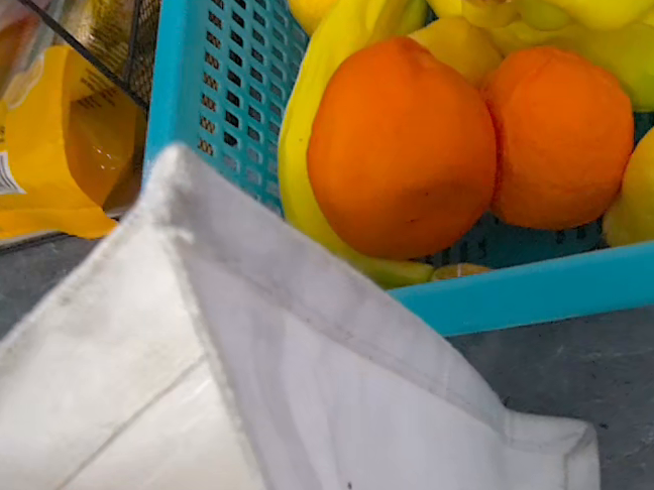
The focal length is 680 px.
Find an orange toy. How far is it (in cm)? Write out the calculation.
Location: (400, 139)
Edge pixels: (339, 235), (459, 75)
Size in the image = sqrt((459 - 339)^2 + (235 - 75)^2) = 200 px
Real size ≈ 7.0 cm
Distance = focal length * real size / size in the image = 680 * 7.0 / 200 = 23.8 cm
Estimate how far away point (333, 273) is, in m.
0.109
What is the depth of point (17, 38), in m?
0.380
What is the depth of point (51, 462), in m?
0.136
